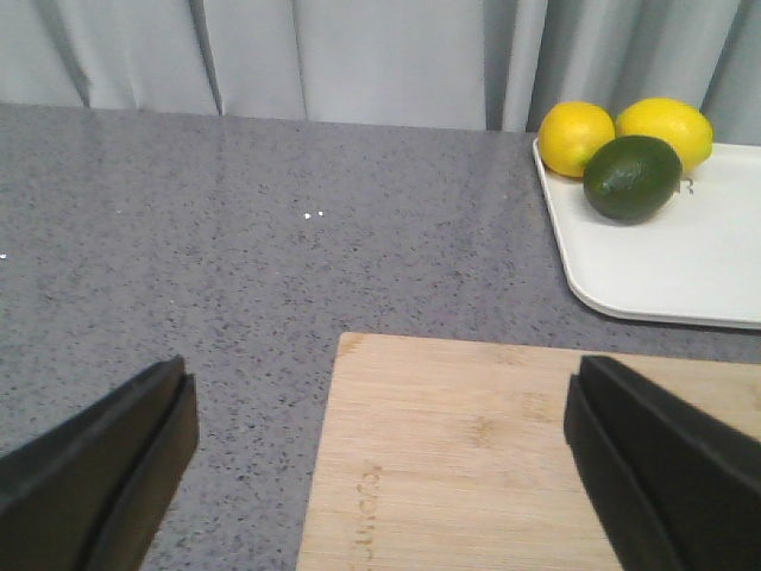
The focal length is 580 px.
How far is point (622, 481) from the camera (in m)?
0.087
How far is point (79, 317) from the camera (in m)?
0.374
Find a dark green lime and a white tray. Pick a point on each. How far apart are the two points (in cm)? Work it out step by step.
Dark green lime: pixel (633, 175), depth ≈ 44.2 cm
White tray: pixel (685, 267), depth ≈ 43.5 cm
Offset in the image plane ≈ 7.7 cm
Depth offset = 44.2 - 43.5 = 0.7 cm
Distance = sqrt(offset in the image plane^2 + depth offset^2) = sqrt(7.7^2 + 0.7^2) = 7.7 cm
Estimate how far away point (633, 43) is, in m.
0.605
